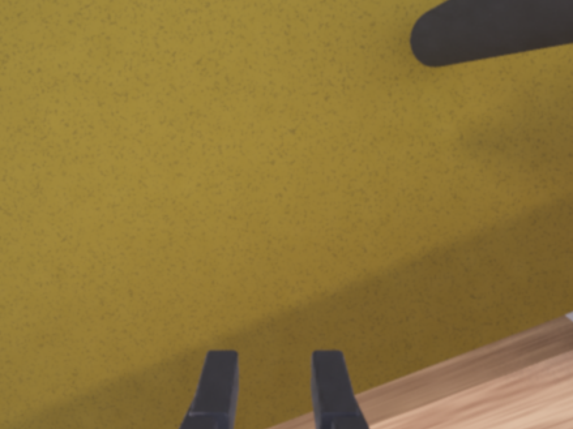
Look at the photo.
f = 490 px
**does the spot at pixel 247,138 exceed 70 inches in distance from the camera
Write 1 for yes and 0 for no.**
0

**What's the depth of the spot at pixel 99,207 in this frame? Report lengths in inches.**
34.5

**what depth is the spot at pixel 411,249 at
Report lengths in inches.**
35.7

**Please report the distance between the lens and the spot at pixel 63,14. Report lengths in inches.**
31.6

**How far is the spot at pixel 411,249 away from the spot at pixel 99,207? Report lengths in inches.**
22.5

